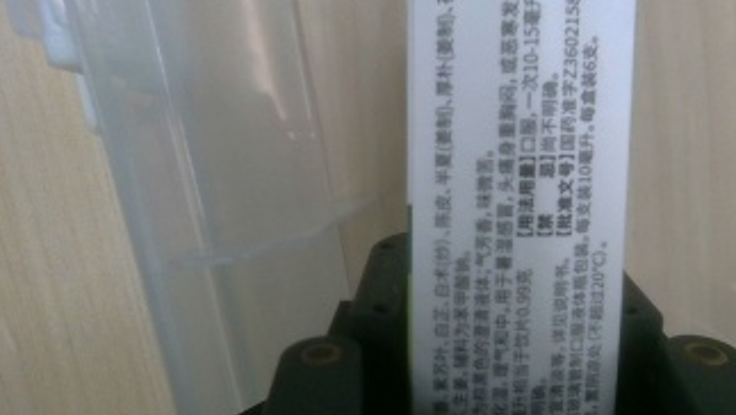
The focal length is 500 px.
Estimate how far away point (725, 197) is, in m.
0.176
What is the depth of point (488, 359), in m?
0.068
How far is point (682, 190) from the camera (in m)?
0.175
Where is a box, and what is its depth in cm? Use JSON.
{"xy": [518, 194], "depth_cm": 6.5}
